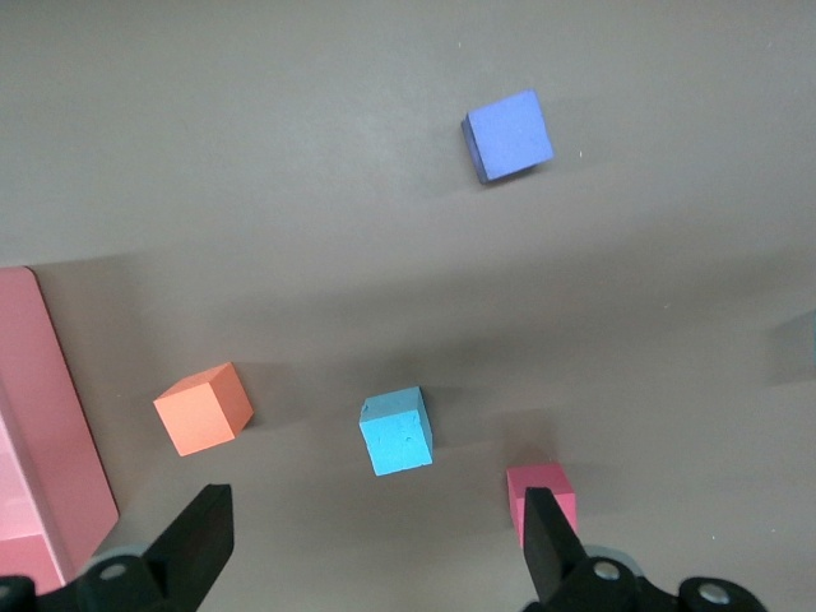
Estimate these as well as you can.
If you read the photo like a line of Hebrew text, does the orange cube @ (205,408) come before or after the middle?
a. after
b. before
=> a
Which way should I push the pink cube @ (548,474) to get it farther from the orange cube @ (205,408): right or left, from the camera's view?
a. left
b. right
=> b
If the picture were rotated 90 degrees to the right, would the pink cube @ (548,474) sit above or below the sky-blue block @ (395,426)?
a. above
b. below
=> b
